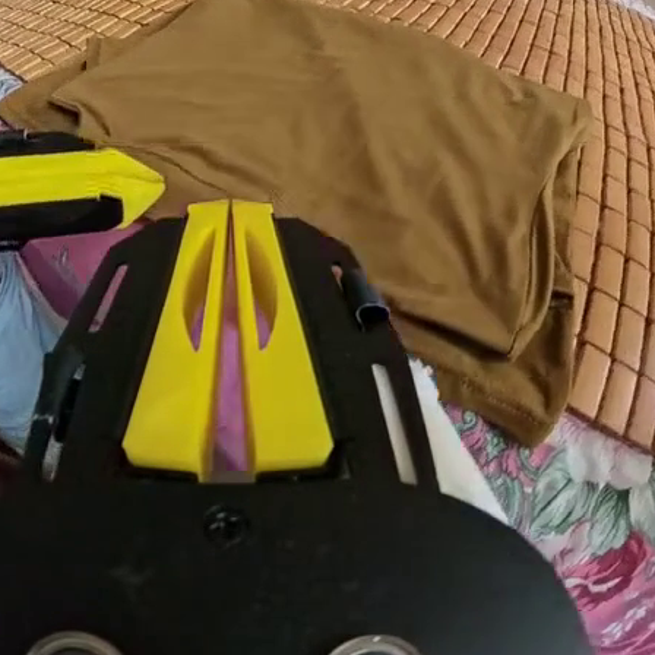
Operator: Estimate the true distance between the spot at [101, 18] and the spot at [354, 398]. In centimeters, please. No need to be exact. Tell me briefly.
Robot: Straight-line distance, the spot at [101, 18] to the spot at [354, 398]: 53 cm.
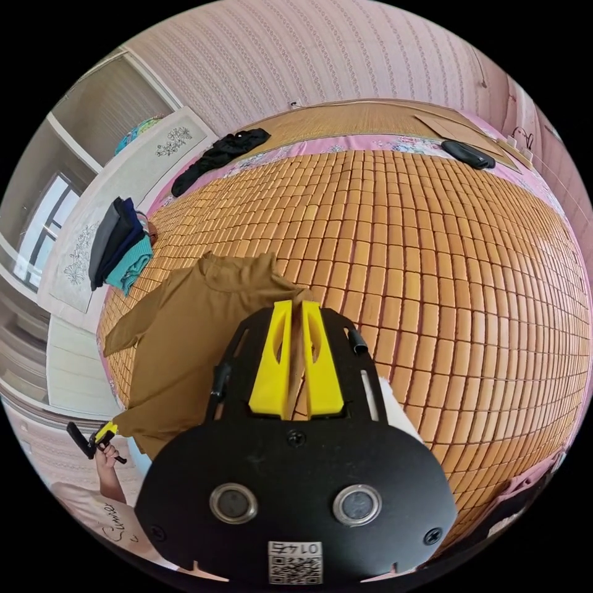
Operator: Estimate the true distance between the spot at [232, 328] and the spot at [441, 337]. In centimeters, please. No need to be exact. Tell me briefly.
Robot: Straight-line distance, the spot at [232, 328] to the spot at [441, 337]: 27 cm.
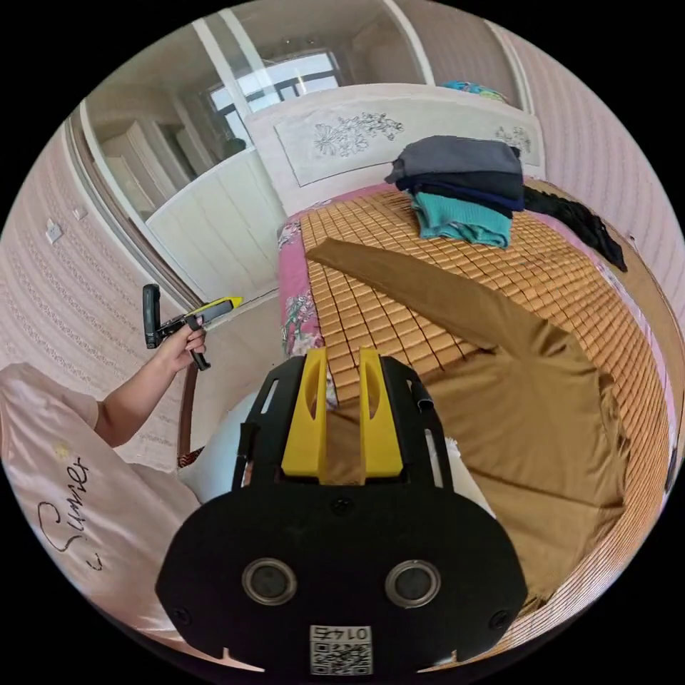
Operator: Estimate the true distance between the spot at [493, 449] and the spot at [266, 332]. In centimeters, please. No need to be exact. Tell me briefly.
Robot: Straight-line distance, the spot at [493, 449] to the spot at [266, 332]: 119 cm.
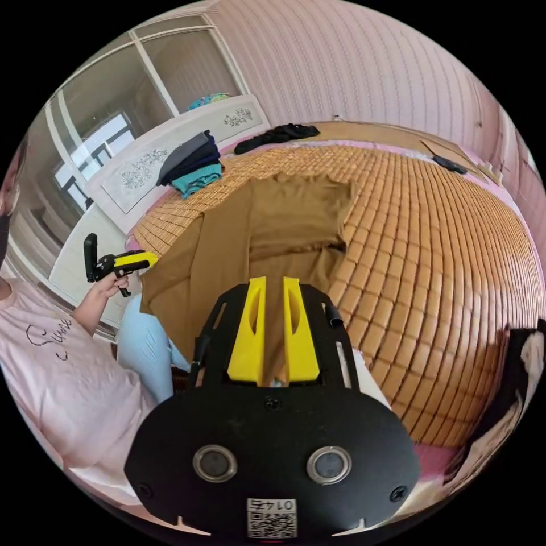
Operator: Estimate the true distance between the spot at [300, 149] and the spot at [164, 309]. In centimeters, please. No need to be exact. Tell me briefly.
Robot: Straight-line distance, the spot at [300, 149] to the spot at [164, 309]: 78 cm.
